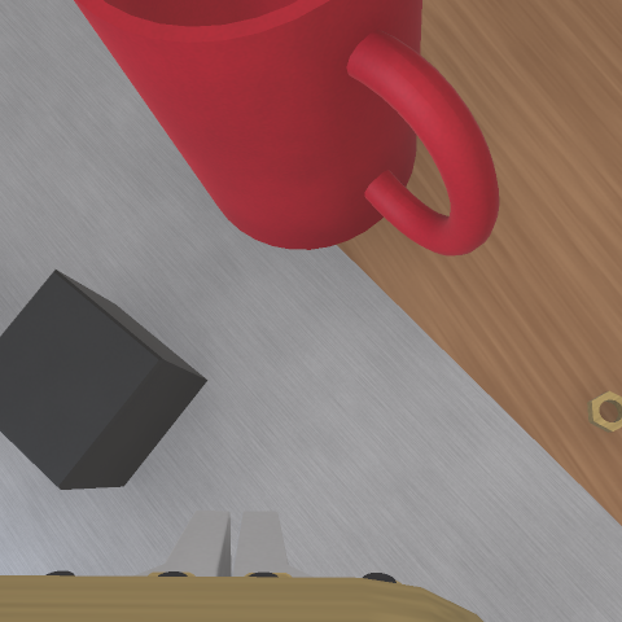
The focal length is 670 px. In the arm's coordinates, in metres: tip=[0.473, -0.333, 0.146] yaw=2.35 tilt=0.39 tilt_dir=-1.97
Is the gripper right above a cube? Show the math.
Cube: pixel (80, 386)
Where the gripper would land: (303, 519)
Offset right in the picture ≈ -0.052 m
Offset up in the picture ≈ 0.034 m
Picture right, in the arm's axes = (cos(yaw), sin(yaw)) = (cos(2.35), sin(2.35)) = (-0.703, 0.711)
Picture up, in the arm's axes = (-sin(yaw), cos(yaw)) = (-0.711, -0.703)
Move = offset right × picture right + offset up × picture up = -0.052 × (-0.703, 0.711) + 0.034 × (-0.711, -0.703) = (0.012, -0.061) m
New position = tip + move = (0.473, -0.333) + (0.012, -0.061) = (0.485, -0.394) m
Distance to move = √(0.012² + (-0.061)²) = 0.062 m
Lined up (within 0.02 m)? 0.062 ≥ 0.02, so no
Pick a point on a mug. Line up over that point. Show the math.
Mug: pixel (306, 114)
Where the gripper would land: (303, 519)
Offset right in the picture ≈ 0.013 m
Offset up in the picture ≈ 0.084 m
Picture right, in the arm's axes = (cos(yaw), sin(yaw)) = (cos(2.35), sin(2.35)) = (-0.703, 0.711)
Picture up, in the arm's axes = (-sin(yaw), cos(yaw)) = (-0.711, -0.703)
Move = offset right × picture right + offset up × picture up = 0.013 × (-0.703, 0.711) + 0.084 × (-0.711, -0.703) = (-0.069, -0.050) m
New position = tip + move = (0.473, -0.333) + (-0.069, -0.050) = (0.404, -0.383) m
Distance to move = √((-0.069)² + (-0.050)²) = 0.085 m
Lined up already (within 0.02 m)? 0.085 ≥ 0.02, so no
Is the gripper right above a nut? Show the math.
Nut: pixel (620, 406)
Where the gripper would land: (303, 519)
Offset right in the picture ≈ 0.089 m
Offset up in the picture ≈ 0.032 m
Picture right, in the arm's axes = (cos(yaw), sin(yaw)) = (cos(2.35), sin(2.35)) = (-0.703, 0.711)
Picture up, in the arm's axes = (-sin(yaw), cos(yaw)) = (-0.711, -0.703)
Move = offset right × picture right + offset up × picture up = 0.089 × (-0.703, 0.711) + 0.032 × (-0.711, -0.703) = (-0.085, 0.041) m
New position = tip + move = (0.473, -0.333) + (-0.085, 0.041) = (0.388, -0.292) m
Distance to move = √((-0.085)² + 0.041²) = 0.094 m
Lined up (within 0.02 m)? 0.094 ≥ 0.02, so no
